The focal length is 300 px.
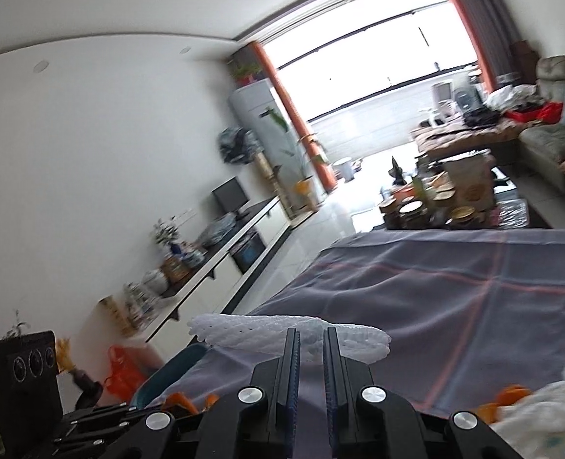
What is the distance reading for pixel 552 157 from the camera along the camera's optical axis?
3.713 feet

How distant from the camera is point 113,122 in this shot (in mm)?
2116

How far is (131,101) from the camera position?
7.566 ft

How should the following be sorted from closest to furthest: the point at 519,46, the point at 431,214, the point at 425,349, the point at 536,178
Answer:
the point at 425,349 < the point at 431,214 < the point at 536,178 < the point at 519,46

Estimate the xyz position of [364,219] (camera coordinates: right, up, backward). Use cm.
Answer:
(72.9, 9.8, -262.7)

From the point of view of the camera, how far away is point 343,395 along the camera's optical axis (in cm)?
7.6

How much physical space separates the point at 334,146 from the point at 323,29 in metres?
1.997

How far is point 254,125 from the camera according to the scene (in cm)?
340.6

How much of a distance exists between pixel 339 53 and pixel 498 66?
8.757 ft

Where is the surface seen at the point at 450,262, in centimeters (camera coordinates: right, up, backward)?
(18.4, -3.3, -29.2)

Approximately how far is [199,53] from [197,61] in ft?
0.590

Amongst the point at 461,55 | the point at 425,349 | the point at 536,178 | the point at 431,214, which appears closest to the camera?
the point at 425,349

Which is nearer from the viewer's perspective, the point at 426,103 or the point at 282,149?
the point at 282,149

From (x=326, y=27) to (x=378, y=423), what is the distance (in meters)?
4.765

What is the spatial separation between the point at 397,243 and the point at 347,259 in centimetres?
7.9

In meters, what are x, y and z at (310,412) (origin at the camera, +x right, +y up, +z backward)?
(0.020, -0.146, -0.207)

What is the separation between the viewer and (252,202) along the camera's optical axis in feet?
10.800

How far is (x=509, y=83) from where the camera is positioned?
7.398 feet

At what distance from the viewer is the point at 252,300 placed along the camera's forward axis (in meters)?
2.204

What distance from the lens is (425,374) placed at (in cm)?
19.4

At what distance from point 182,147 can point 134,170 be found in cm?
64.3

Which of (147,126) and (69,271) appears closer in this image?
(69,271)
